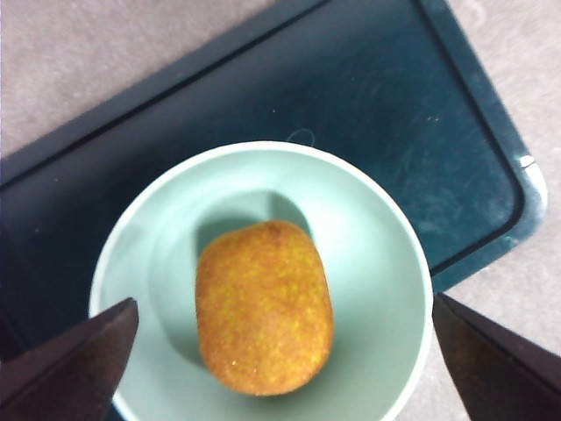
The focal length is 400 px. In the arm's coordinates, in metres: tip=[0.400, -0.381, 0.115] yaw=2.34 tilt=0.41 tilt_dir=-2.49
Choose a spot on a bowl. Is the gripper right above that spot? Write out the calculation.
Bowl: at (230, 188)
Spot straight below the gripper: (285, 289)
Error right in the picture ≈ -0.025 m
Error up in the picture ≈ 0.044 m
Picture right, in the arm's axes = (cos(yaw), sin(yaw)) = (cos(2.34), sin(2.34)) = (-0.696, 0.718)
Picture up, in the arm's axes = (-sin(yaw), cos(yaw)) = (-0.718, -0.696)
Move = error right × picture right + error up × picture up = -0.025 × (-0.696, 0.718) + 0.044 × (-0.718, -0.696) = (-0.014, -0.049) m
Target = tip + move = (0.400, -0.381) + (-0.014, -0.049) = (0.386, -0.430) m
Distance to move = √((-0.014)² + (-0.049)²) = 0.051 m
Lined up (within 0.02 m)? 0.051 ≥ 0.02, so no
